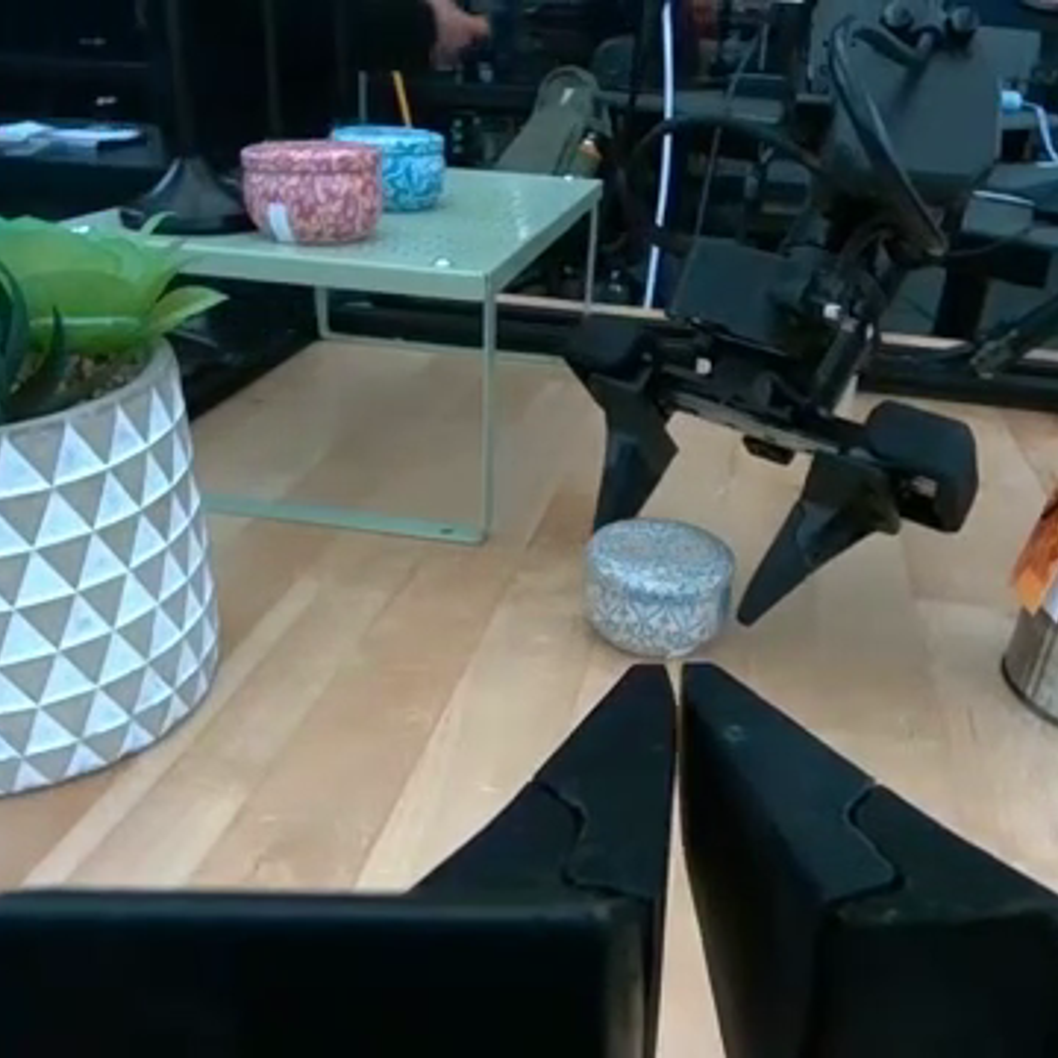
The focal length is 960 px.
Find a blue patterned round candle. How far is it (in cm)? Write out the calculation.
Location: (659, 562)
Edges: (586, 589), (730, 589)
Size in the image = 730 - 586 = 144 px
True size ~ 5.8 cm
Depth = focal length * true size / size in the image = 960 * 5.8 / 144 = 38.7 cm
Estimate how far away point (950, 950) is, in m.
0.04
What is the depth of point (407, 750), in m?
0.33
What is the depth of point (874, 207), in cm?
35.1
